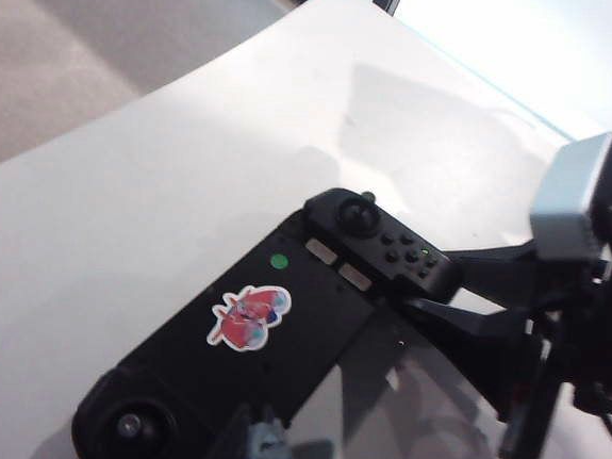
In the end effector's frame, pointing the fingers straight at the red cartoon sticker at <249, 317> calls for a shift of 2.0 cm to the left and 9.1 cm down.
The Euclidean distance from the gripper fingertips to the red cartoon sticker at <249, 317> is 17.2 cm.
